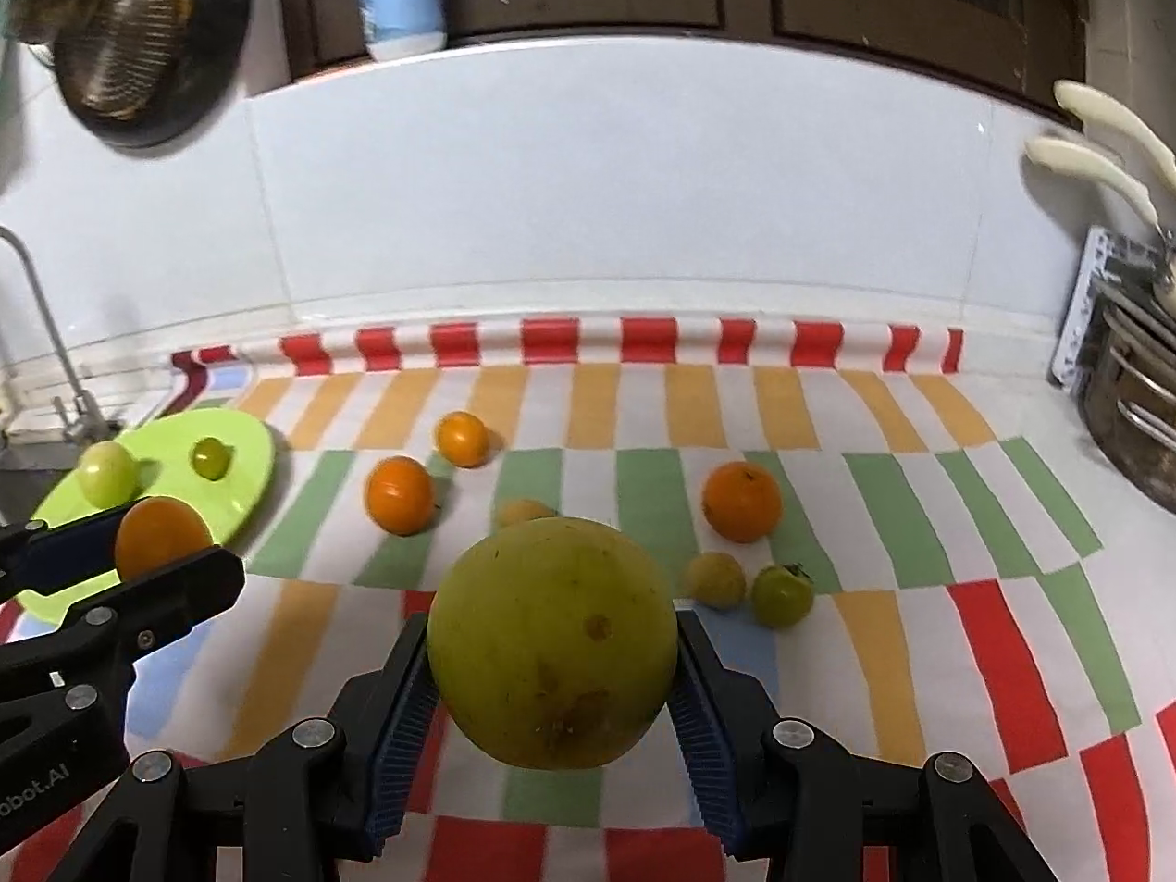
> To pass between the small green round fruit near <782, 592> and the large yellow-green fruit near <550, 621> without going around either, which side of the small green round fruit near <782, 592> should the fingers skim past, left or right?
Left
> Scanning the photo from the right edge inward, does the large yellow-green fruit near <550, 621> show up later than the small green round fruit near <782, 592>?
Yes
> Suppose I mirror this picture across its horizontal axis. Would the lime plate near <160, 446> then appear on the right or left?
Left
